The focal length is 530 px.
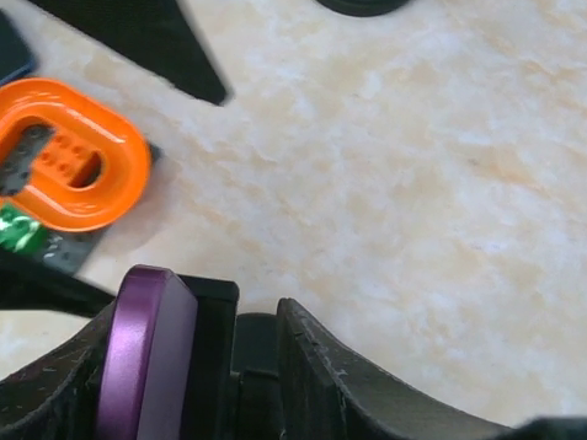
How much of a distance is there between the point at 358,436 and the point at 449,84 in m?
0.41

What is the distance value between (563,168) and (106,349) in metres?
0.41

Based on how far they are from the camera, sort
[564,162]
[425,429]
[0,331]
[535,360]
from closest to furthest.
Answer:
[425,429] → [0,331] → [535,360] → [564,162]

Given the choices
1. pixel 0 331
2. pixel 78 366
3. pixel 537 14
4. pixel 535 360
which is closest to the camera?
pixel 78 366

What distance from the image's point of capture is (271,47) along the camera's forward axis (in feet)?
1.42

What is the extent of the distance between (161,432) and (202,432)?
0.02 m

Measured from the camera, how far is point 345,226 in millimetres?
392

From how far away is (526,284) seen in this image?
1.282 feet

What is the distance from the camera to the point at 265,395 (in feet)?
0.46

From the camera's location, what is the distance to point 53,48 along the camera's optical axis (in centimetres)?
41.7

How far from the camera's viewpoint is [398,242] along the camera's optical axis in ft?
1.28

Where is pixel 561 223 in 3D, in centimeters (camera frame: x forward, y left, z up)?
(40.8, -19.0, -0.3)

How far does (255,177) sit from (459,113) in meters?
0.17

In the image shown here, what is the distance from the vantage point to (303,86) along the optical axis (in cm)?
42.4

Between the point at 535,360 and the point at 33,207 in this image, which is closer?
the point at 33,207

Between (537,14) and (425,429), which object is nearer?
(425,429)

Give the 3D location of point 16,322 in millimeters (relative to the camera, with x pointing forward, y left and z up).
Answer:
(349, 194, -72)

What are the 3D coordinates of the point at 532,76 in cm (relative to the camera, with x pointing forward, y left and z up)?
(44.4, -18.4, 11.1)

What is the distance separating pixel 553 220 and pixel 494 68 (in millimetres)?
128

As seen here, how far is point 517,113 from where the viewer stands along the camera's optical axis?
0.43m

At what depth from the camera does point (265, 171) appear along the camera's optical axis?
15.74 inches

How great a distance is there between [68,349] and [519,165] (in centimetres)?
38.9

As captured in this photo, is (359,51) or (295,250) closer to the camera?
(295,250)
